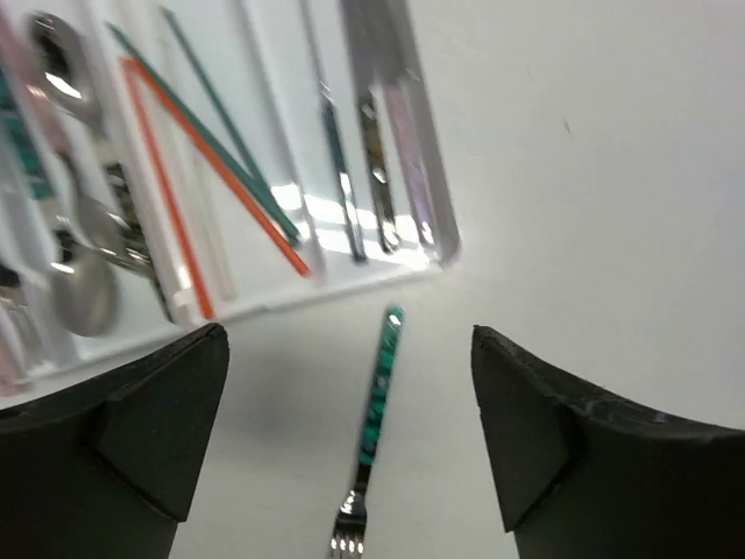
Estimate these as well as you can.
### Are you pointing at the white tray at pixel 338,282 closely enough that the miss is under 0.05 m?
no

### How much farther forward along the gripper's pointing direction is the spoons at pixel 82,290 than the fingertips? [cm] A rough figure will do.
10 cm

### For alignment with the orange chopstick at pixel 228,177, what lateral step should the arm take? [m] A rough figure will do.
left 0.09 m

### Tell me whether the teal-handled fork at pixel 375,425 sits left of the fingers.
no

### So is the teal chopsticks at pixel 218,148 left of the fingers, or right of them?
left

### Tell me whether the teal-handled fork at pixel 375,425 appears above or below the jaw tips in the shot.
below

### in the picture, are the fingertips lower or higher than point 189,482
higher

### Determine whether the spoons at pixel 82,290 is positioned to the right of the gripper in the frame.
no

